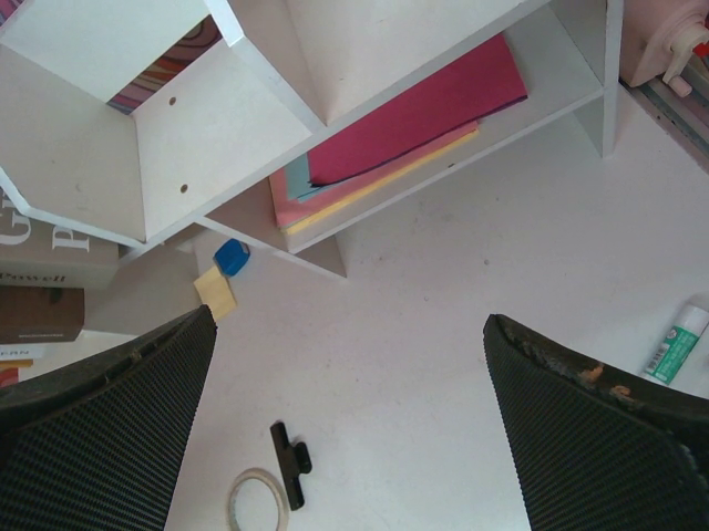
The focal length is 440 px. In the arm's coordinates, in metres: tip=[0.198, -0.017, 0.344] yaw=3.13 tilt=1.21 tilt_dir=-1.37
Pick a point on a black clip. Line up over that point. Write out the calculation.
Black clip: at (294, 458)
Where the gripper would land: (516, 371)
Offset right in the image ≈ -0.259 m
Offset up in the image ≈ -0.100 m
Image right, in the arm's axes = (cos(yaw), sin(yaw)) = (cos(3.13), sin(3.13)) = (-1.000, 0.012)
Image up, in the arm's axes = (-sin(yaw), cos(yaw)) = (-0.012, -1.000)
Move = offset right · image right + offset up · image up = -0.259 · (-1.000, 0.012) + (-0.100) · (-0.012, -1.000) = (0.260, 0.097) m
Target = tip + move = (0.198, -0.017) + (0.260, 0.097) = (0.458, 0.080) m
Length of the move = √(0.260² + 0.097²) = 0.278 m
Already lined up (within 0.02 m)? 0.278 ≥ 0.02, so no
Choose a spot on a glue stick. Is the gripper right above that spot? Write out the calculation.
Glue stick: at (690, 323)
Where the gripper would land: (516, 371)
Offset right in the image ≈ 0.146 m
Offset up in the image ≈ 0.037 m
Image right, in the arm's axes = (cos(yaw), sin(yaw)) = (cos(3.13), sin(3.13)) = (-1.000, 0.012)
Image up, in the arm's axes = (-sin(yaw), cos(yaw)) = (-0.012, -1.000)
Move = offset right · image right + offset up · image up = 0.146 · (-1.000, 0.012) + 0.037 · (-0.012, -1.000) = (-0.146, -0.035) m
Target = tip + move = (0.198, -0.017) + (-0.146, -0.035) = (0.052, -0.052) m
Length of the move = √((-0.146)² + (-0.035)²) = 0.150 m
Lined up (within 0.02 m)? 0.150 ≥ 0.02, so no
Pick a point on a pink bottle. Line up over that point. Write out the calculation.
Pink bottle: at (663, 30)
Where the gripper would land: (516, 371)
Offset right in the image ≈ 0.159 m
Offset up in the image ≈ 0.289 m
Image right, in the arm's axes = (cos(yaw), sin(yaw)) = (cos(3.13), sin(3.13)) = (-1.000, 0.012)
Image up, in the arm's axes = (-sin(yaw), cos(yaw)) = (-0.012, -1.000)
Move = offset right · image right + offset up · image up = 0.159 · (-1.000, 0.012) + 0.289 · (-0.012, -1.000) = (-0.162, -0.287) m
Target = tip + move = (0.198, -0.017) + (-0.162, -0.287) = (0.036, -0.304) m
Length of the move = √((-0.162)² + (-0.287)²) = 0.330 m
Already lined up (within 0.02 m)? 0.330 ≥ 0.02, so no
